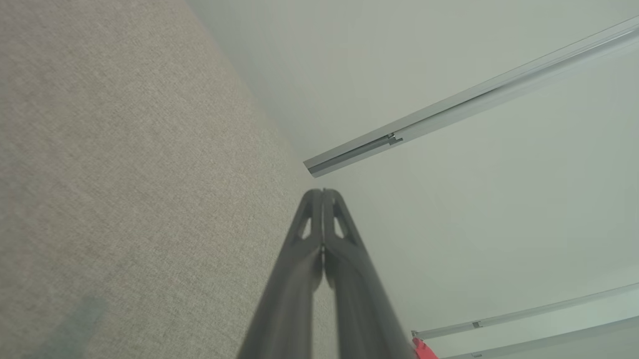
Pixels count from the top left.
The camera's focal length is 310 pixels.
[INFO] farther item, the spot at x=95, y=23 vs the spot at x=27, y=308: The spot at x=95, y=23.
[INFO] sensor-to-spot at x=480, y=5 distance: 51.4cm.
[INFO] distance camera to the spot at x=201, y=62: 30.1cm.
[INFO] nearest pick (the spot at x=461, y=178, the spot at x=328, y=86): The spot at x=328, y=86.
[INFO] the spot at x=321, y=40 depth: 57.1cm.
[INFO] direct distance the spot at x=328, y=86–the spot at x=461, y=178: 39.8cm.
